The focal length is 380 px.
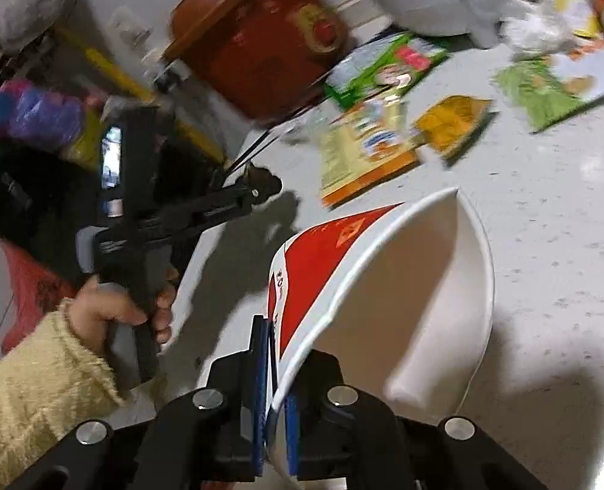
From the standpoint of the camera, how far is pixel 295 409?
7.9 centimetres

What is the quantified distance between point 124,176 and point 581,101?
1.078 feet

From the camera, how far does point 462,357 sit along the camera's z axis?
0.409 feet

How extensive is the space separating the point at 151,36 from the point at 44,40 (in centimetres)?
25.9

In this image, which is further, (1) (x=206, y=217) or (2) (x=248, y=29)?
(2) (x=248, y=29)

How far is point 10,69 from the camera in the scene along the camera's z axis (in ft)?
1.728

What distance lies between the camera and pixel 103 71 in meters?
0.683

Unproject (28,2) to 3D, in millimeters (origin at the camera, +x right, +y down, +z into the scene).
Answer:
(-510, -463, 452)

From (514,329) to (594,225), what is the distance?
78mm

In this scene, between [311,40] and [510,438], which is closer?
[510,438]

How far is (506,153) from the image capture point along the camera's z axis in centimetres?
23.5

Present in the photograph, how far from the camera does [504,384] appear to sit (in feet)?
0.537

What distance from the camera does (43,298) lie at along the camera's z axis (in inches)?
35.17

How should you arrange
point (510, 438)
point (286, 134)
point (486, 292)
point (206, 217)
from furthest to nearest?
1. point (286, 134)
2. point (206, 217)
3. point (510, 438)
4. point (486, 292)

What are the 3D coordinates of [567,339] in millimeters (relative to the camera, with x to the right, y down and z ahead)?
(137, 49, 151)

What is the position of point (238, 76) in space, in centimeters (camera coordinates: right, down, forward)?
(-7.5, -20.5, 41.8)

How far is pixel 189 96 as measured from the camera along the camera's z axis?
2.498 feet

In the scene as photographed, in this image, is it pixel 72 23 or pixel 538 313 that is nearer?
pixel 538 313

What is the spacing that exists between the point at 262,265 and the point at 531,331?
0.817 feet

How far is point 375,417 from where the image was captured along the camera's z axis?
7.2 centimetres

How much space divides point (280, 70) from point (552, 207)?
1.098 feet

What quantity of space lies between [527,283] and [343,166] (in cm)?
19.1

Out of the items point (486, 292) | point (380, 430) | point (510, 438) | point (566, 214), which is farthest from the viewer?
point (566, 214)
